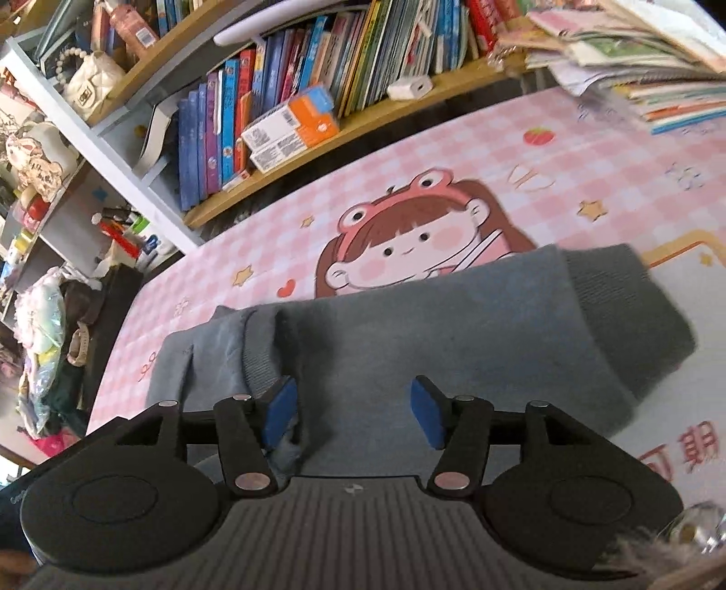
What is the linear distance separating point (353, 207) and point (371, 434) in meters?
0.270

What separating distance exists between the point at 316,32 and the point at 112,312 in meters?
0.646

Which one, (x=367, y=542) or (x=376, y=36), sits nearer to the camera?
(x=367, y=542)

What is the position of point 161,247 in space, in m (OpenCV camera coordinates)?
(-0.410, -0.116, 0.644)

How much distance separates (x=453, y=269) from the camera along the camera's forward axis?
0.858 ft

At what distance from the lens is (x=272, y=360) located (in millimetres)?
226

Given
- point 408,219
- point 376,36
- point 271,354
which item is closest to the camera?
point 271,354

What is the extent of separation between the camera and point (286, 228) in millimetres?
441

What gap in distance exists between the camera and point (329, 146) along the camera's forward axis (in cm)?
46.9

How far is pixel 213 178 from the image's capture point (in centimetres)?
56.4

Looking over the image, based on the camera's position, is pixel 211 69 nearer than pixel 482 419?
No

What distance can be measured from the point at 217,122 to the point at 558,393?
587 mm

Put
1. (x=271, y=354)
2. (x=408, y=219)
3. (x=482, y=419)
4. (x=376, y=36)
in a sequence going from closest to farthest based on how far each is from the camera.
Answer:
(x=482, y=419) → (x=271, y=354) → (x=408, y=219) → (x=376, y=36)

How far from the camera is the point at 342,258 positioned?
1.115ft

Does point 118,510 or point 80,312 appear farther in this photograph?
point 80,312

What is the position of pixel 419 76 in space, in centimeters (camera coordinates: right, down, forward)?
(9.7, -31.8, 39.7)

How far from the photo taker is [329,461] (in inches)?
7.96

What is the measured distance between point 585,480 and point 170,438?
0.295 ft

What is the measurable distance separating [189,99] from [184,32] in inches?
5.71

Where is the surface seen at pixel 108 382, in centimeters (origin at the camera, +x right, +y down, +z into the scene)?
(-44.2, 14.8, 48.5)

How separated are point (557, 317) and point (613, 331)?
1.33 inches

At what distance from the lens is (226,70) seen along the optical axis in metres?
0.417

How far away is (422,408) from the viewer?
0.347 ft
